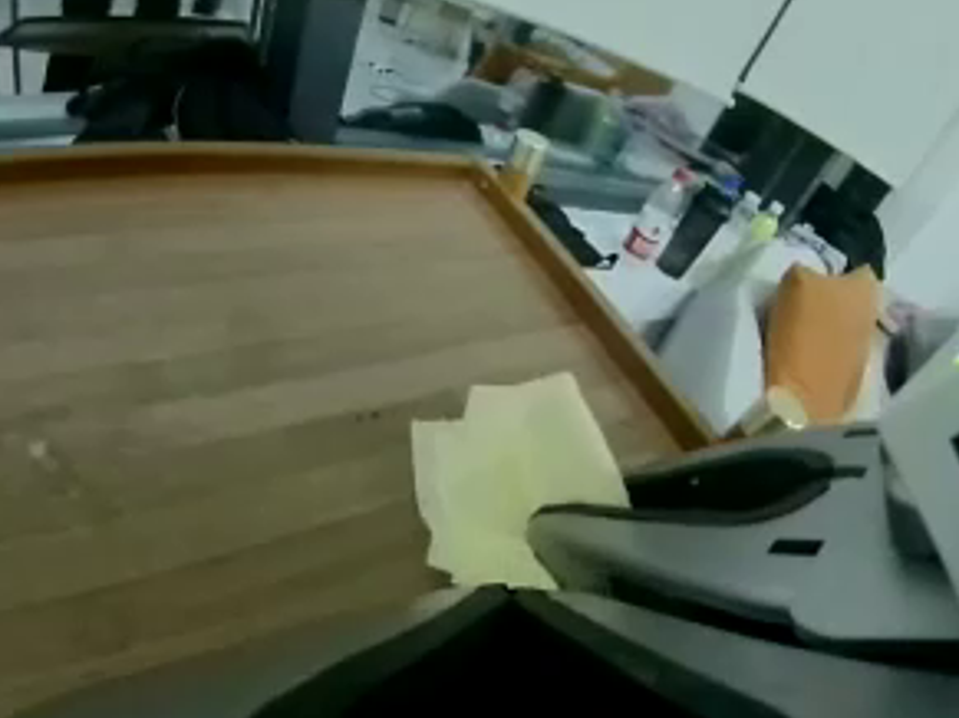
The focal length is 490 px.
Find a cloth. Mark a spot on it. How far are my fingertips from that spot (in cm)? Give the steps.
Where the fingertips would meet: at (534, 575), depth ≈ 11.0 cm
Cloth: at (505, 482), depth ≈ 16.2 cm
Forward = object depth − fingertip depth = 16.2 − 11.0 = 5.2 cm
Right of the fingertips ≈ -0.6 cm
Down from the fingertips ≈ -0.8 cm
Straight-line distance = √(forward² + right² + down²) = √(5.2² + (-0.6)² + (-0.8)²) = 5.3 cm
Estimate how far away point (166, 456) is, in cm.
14.3
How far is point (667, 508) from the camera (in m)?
0.152
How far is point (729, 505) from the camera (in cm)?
14.6
